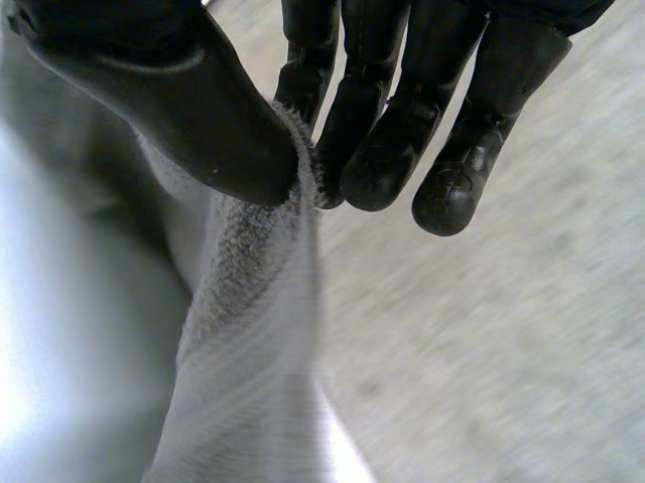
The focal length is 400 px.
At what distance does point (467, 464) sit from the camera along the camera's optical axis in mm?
502

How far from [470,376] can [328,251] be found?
0.27 m

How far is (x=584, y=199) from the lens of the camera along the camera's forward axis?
19.59 inches

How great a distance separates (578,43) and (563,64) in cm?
3.3

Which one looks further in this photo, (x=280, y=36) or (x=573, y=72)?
(x=280, y=36)

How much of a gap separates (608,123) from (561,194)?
0.11 meters

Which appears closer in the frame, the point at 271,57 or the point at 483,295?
the point at 483,295

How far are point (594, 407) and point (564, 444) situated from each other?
56 millimetres

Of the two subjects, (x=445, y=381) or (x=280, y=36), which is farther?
(x=280, y=36)

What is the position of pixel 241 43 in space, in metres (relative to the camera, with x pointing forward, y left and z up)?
(0.770, 0.151, 0.380)

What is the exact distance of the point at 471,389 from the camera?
0.51 metres

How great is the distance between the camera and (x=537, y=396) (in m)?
0.48

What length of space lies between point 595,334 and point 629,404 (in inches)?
3.16

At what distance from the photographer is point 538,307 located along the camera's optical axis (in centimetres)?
49.8

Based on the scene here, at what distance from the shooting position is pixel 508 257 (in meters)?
0.52

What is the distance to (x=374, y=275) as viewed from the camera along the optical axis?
0.59 meters

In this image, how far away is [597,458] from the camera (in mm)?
451

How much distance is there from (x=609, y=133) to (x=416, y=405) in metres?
0.43

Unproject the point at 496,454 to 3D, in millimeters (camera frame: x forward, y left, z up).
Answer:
(491, -221, -270)

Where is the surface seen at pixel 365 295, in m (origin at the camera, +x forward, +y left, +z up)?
(0.591, -0.069, -0.085)

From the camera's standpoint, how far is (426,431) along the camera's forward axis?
0.53 meters
